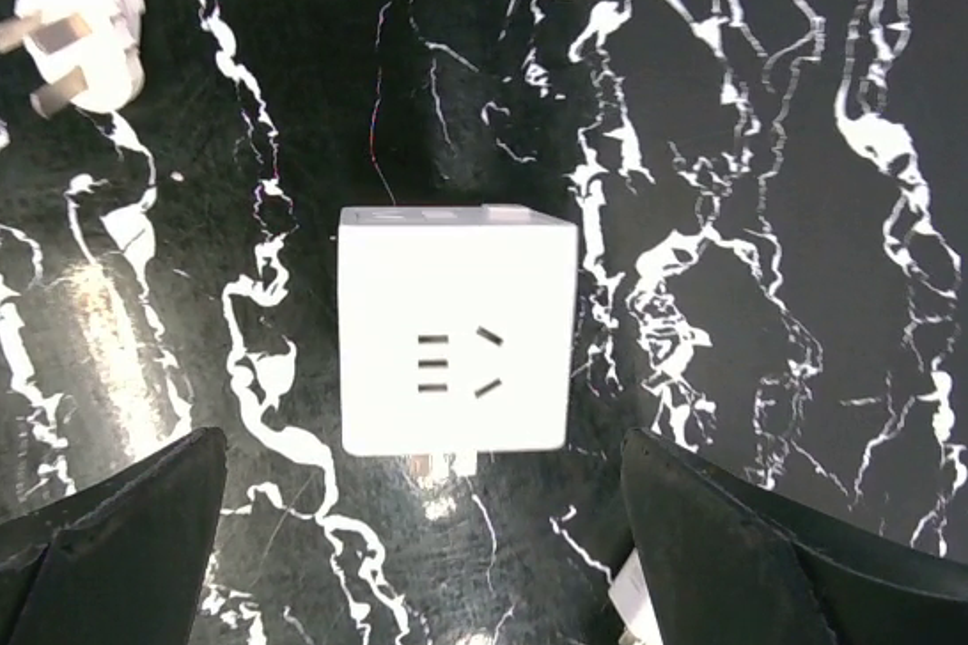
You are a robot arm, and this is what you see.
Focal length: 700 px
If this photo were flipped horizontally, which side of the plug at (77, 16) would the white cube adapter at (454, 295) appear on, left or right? left
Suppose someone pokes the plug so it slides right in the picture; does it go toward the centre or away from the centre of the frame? toward the centre
